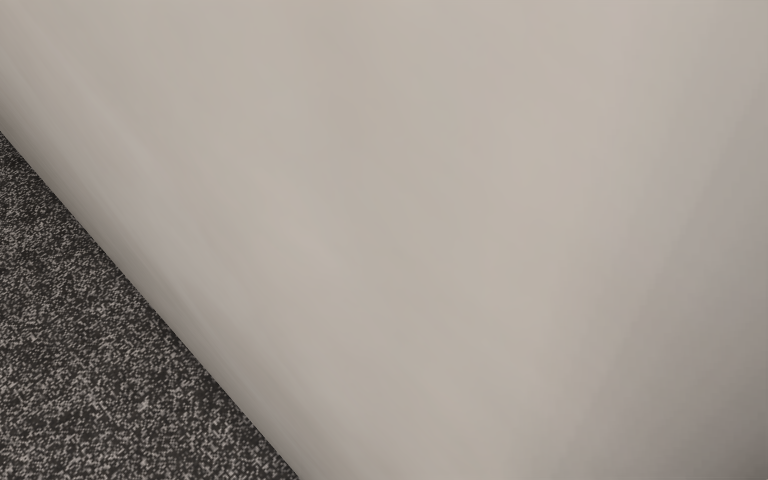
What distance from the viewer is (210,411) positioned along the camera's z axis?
1.379 meters

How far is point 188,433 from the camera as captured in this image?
1355 millimetres

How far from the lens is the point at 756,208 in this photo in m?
0.083

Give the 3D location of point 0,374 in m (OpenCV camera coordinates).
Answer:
(-0.860, 0.301, 1.461)

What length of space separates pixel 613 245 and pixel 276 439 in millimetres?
1062

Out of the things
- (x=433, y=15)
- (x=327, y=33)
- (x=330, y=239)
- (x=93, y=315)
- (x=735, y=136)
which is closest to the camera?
(x=735, y=136)

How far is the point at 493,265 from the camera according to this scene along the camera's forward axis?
5.71 inches

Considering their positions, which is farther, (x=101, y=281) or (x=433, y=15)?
(x=101, y=281)

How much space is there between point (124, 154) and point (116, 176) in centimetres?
11.5

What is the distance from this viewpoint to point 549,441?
7.25 inches

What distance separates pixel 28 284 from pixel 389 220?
5.496 feet

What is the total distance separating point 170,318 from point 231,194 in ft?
3.410

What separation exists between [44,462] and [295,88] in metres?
1.441

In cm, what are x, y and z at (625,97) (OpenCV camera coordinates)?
(3.3, -1.9, 8.8)

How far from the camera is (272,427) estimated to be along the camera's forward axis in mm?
989

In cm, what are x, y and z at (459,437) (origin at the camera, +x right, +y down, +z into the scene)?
(2.9, 7.6, 25.1)

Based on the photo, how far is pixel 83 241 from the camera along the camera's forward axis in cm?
166.4

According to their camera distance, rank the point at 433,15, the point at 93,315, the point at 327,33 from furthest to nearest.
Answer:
the point at 93,315
the point at 327,33
the point at 433,15

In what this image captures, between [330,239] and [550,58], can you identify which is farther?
[330,239]

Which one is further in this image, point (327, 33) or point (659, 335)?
point (327, 33)

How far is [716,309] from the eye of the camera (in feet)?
0.328

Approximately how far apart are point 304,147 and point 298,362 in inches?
10.52

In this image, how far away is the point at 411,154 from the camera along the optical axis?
14.2 centimetres
